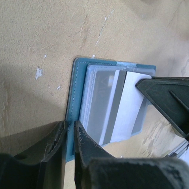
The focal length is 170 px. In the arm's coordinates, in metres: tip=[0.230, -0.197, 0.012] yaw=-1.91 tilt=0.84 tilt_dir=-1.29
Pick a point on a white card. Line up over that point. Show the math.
White card: pixel (130, 102)
Spot straight below the gripper: (64, 121)
Error right in the image ≈ 0.093 m
Error up in the image ≈ -0.005 m, after correcting for the viewing angle (in raw pixels, the point is above the landing spot)
Image right, in the arm's axes = (cos(yaw), sin(yaw)) = (cos(-1.91), sin(-1.91)) = (-0.333, -0.943)
Image up, in the arm's axes = (-sin(yaw), cos(yaw)) = (0.943, -0.333)
Move = error right × image right + error up × image up = 0.093 × (-0.333, -0.943) + (-0.005) × (0.943, -0.333) = (-0.036, -0.086) m
New position = tip + move = (0.230, -0.197) + (-0.036, -0.086) = (0.194, -0.283) m
Length of the move = √((-0.036)² + (-0.086)²) = 0.093 m
Lined up already (within 0.02 m)? 0.093 ≥ 0.02, so no
